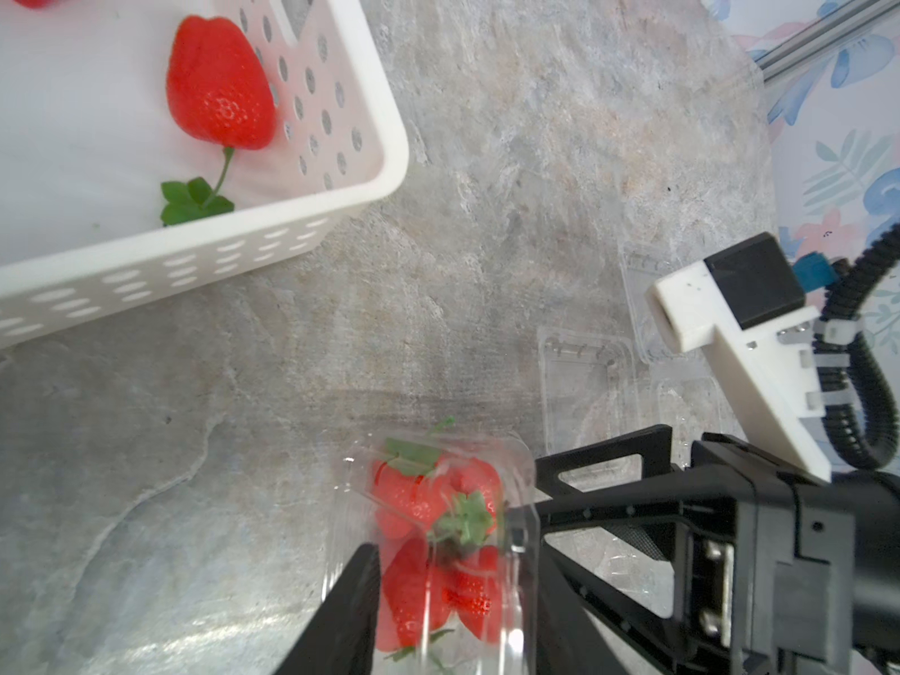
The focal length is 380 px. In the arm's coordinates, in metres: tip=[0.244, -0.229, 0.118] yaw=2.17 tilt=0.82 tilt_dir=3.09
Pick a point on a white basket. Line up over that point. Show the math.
White basket: at (53, 142)
Spot straight below the gripper: (333, 486)
Error right in the picture ≈ -0.110 m
Error up in the picture ≈ 0.127 m
Picture right, in the arm's axes = (cos(yaw), sin(yaw)) = (cos(2.17), sin(2.17)) = (-0.564, 0.826)
Picture up, in the arm's axes = (-sin(yaw), cos(yaw)) = (-0.826, -0.564)
Move = error right × picture right + error up × picture up = -0.110 × (-0.564, 0.826) + 0.127 × (-0.826, -0.564) = (-0.043, -0.162) m
Target = tip + move = (0.244, -0.229) + (-0.043, -0.162) = (0.201, -0.391) m
Length of the move = √((-0.043)² + (-0.162)²) = 0.168 m
Lined up before the move (within 0.02 m)? 0.168 ≥ 0.02, so no
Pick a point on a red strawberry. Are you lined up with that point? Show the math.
Red strawberry: at (221, 106)
Spot straight below the gripper: (333, 486)
Error right in the picture ≈ -0.058 m
Error up in the picture ≈ 0.142 m
Picture right, in the arm's axes = (cos(yaw), sin(yaw)) = (cos(2.17), sin(2.17)) = (-0.564, 0.826)
Picture up, in the arm's axes = (-sin(yaw), cos(yaw)) = (-0.826, -0.564)
Move = error right × picture right + error up × picture up = -0.058 × (-0.564, 0.826) + 0.142 × (-0.826, -0.564) = (-0.085, -0.128) m
Target = tip + move = (0.244, -0.229) + (-0.085, -0.128) = (0.159, -0.357) m
Length of the move = √((-0.085)² + (-0.128)²) = 0.154 m
Lined up (within 0.02 m)? 0.154 ≥ 0.02, so no
